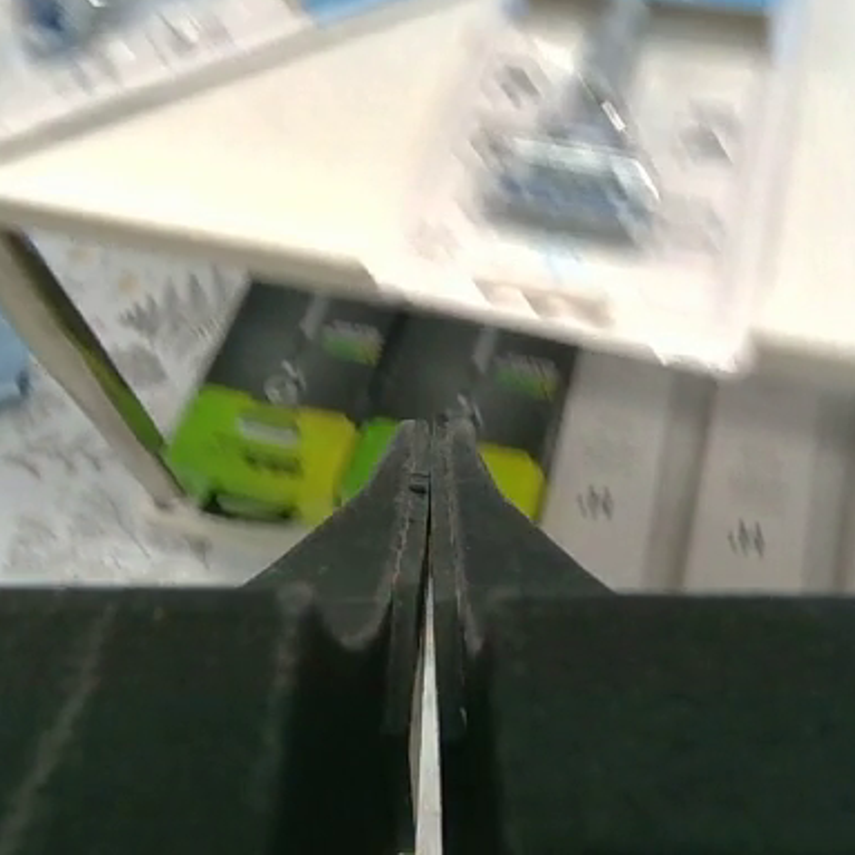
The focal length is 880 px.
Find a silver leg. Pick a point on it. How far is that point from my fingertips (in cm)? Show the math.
Where the fingertips would meet: pixel (432, 442), depth ≈ 14.9 cm
Silver leg: pixel (10, 273), depth ≈ 33.8 cm
Ahead = object depth - fingertip depth = 33.8 - 14.9 = 18.9 cm
Right of the fingertips ≈ -16.6 cm
Down from the fingertips ≈ -4.1 cm
Straight-line distance = sqrt(ahead^2 + right^2 + down^2) = sqrt(18.9^2 + (-16.6)^2 + (-4.1)^2) = 25.5 cm
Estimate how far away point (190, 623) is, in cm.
3.3
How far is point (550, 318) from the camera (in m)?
0.230
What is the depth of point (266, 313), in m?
0.519
